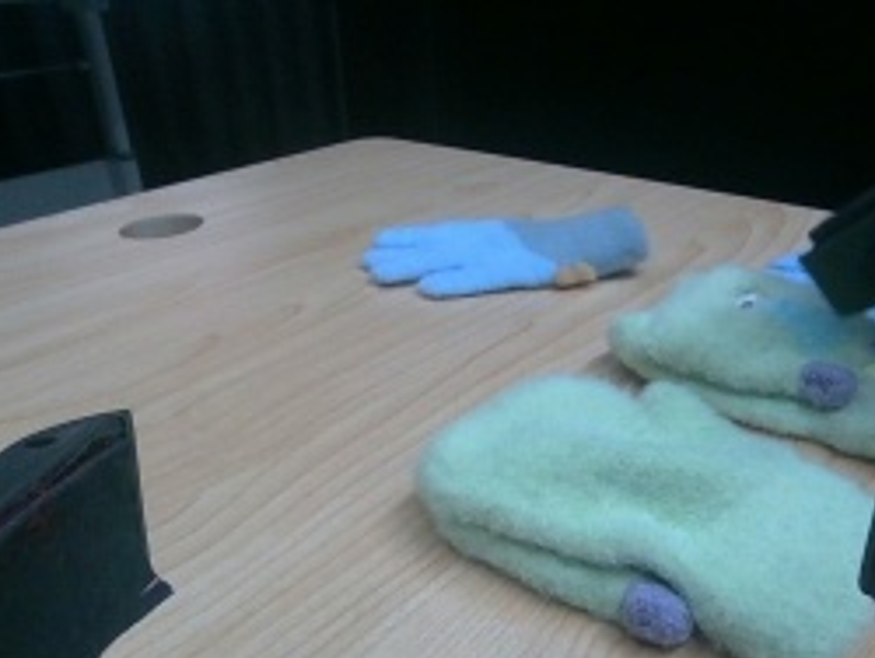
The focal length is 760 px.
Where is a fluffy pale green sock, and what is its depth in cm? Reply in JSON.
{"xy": [600, 488], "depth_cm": 18.2}
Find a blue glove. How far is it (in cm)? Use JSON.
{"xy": [477, 253], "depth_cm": 35.9}
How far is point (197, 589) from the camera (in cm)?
18.9
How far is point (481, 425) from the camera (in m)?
0.200
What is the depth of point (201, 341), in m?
0.314
